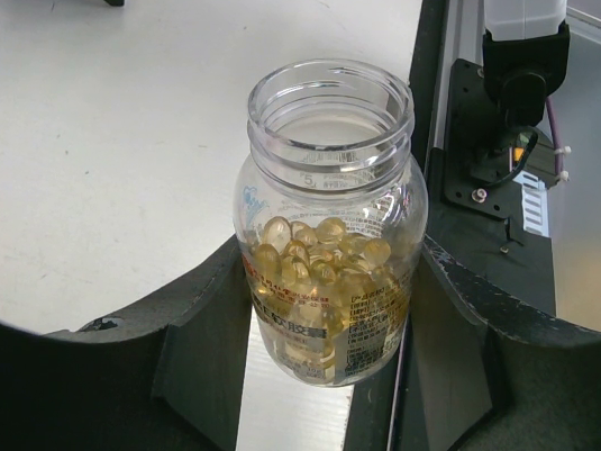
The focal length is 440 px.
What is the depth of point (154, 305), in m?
0.086
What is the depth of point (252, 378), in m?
0.296
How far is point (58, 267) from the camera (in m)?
0.296
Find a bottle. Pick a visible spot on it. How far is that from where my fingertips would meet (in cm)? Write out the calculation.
Where the fingertips would meet: pixel (333, 241), depth ≈ 14.9 cm
Bottle: pixel (331, 200), depth ≈ 10.0 cm
Forward = object depth - fingertip depth = 10.0 - 14.9 = -4.9 cm
Right of the fingertips ≈ 0.0 cm
Down from the fingertips ≈ -1.5 cm
Total distance = √(forward² + right² + down²) = √((-4.9)² + 0.0² + (-1.5)²) = 5.1 cm
